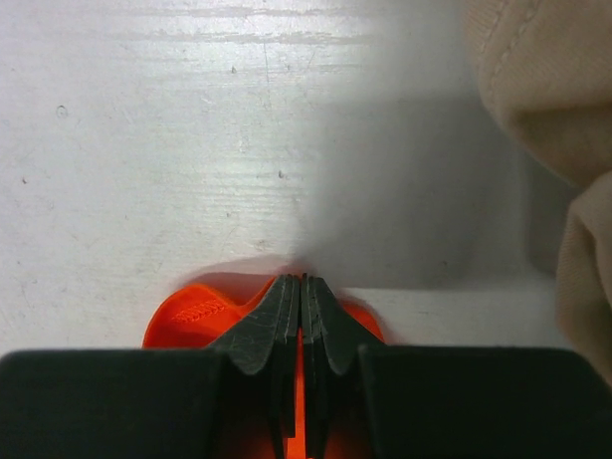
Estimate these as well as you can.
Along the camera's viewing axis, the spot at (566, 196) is 12.2 cm out.
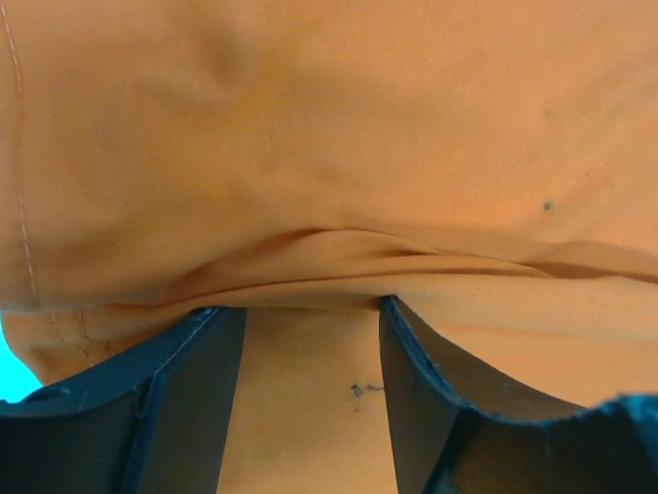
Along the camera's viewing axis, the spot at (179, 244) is 13.1 cm out.
